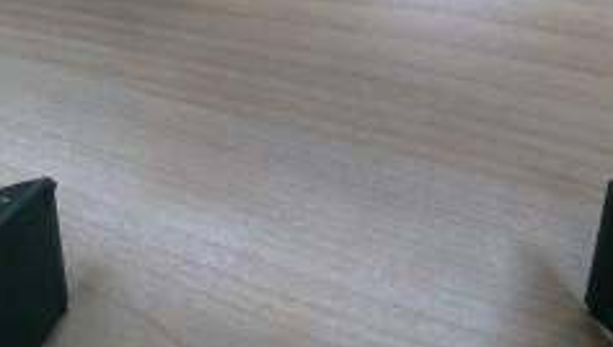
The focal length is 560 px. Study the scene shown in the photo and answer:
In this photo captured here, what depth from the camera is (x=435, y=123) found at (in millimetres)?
117

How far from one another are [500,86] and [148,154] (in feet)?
0.25

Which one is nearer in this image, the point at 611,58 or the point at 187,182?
the point at 187,182

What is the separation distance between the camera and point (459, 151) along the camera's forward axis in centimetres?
11.4

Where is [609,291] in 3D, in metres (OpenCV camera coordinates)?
(0.043, 0.017, 0.082)

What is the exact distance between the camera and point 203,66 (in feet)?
0.39

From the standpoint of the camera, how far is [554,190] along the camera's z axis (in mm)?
111

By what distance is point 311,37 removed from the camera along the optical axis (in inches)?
4.92

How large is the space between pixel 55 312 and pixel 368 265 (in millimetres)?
54

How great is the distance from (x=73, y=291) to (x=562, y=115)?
102 millimetres

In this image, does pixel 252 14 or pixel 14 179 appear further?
pixel 252 14

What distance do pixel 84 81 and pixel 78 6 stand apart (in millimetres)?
21

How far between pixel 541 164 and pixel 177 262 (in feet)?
0.24

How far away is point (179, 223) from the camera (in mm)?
103

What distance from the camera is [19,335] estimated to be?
0.07m

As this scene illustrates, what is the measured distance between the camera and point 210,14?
0.415 feet

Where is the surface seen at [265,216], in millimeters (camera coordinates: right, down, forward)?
(-8, 8, 105)

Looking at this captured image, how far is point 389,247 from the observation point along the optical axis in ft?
0.34

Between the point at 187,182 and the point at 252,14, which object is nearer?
the point at 187,182

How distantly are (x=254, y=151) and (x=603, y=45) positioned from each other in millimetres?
83

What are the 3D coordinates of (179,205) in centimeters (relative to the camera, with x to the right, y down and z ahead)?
(-2.4, 0.6, 10.5)
